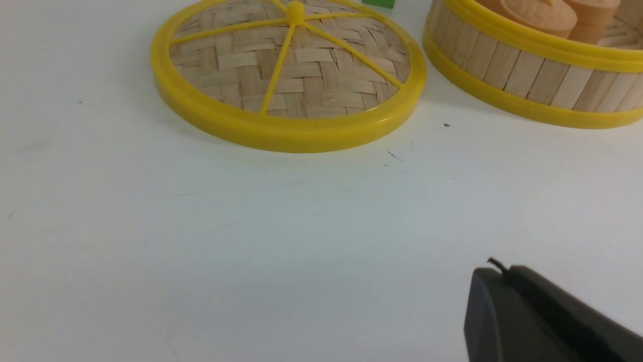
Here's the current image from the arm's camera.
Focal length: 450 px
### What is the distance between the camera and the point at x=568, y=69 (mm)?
335

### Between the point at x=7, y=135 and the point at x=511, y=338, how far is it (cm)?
31.5

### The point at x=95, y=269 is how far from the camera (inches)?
9.0

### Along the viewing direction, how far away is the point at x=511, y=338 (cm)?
8.6

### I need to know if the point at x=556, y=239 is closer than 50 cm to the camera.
yep

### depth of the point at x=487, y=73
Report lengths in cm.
36.5

